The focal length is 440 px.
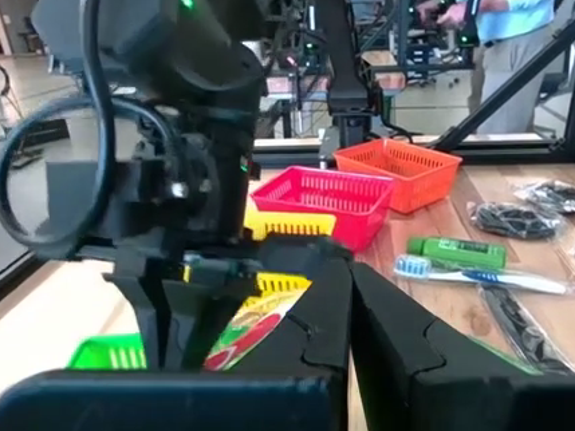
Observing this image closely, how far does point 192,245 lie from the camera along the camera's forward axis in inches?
8.81

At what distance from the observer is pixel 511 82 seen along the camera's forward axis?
2.115 feet

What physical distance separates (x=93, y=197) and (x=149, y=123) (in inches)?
1.58

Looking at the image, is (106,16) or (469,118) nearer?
(106,16)

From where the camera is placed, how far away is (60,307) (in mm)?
441

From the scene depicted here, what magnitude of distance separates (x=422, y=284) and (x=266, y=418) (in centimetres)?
41.6

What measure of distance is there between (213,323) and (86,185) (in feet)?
0.318

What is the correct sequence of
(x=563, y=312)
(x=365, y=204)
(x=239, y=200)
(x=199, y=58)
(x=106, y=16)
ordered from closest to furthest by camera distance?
(x=106, y=16) < (x=199, y=58) < (x=239, y=200) < (x=563, y=312) < (x=365, y=204)

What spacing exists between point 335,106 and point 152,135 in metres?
0.528

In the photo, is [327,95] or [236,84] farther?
[327,95]

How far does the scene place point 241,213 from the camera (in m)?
0.242

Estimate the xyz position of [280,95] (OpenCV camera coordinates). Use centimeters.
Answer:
(-2.6, -50.9, 184.6)

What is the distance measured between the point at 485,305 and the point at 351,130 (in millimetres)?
410

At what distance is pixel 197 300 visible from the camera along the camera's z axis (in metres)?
0.222

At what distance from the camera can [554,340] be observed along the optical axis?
0.340m

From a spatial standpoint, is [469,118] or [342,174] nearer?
[342,174]

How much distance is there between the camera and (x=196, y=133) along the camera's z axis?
0.231 m

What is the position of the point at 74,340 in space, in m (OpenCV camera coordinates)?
(-0.189, 0.111, 0.394)

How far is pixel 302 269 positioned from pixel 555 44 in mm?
651

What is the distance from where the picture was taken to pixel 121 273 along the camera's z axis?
23.0 centimetres

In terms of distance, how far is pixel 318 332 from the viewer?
0.225 ft

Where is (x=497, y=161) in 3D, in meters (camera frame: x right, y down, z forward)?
(0.352, -0.091, 0.706)

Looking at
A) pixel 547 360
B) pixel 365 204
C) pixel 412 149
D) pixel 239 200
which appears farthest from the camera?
pixel 412 149
